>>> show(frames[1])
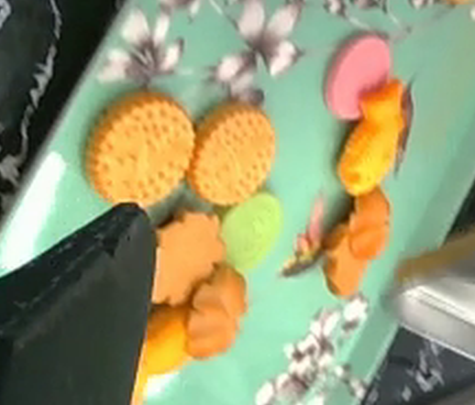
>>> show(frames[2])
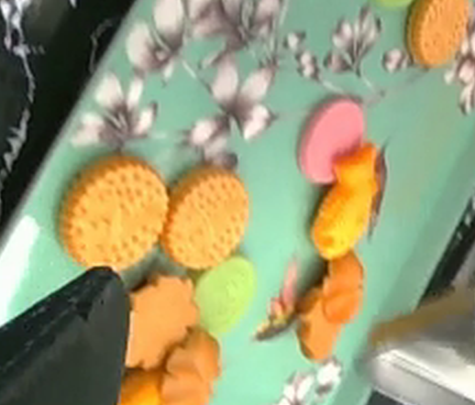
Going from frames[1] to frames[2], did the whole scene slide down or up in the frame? Down.
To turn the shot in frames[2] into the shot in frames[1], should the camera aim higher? No.
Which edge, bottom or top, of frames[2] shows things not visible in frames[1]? Top.
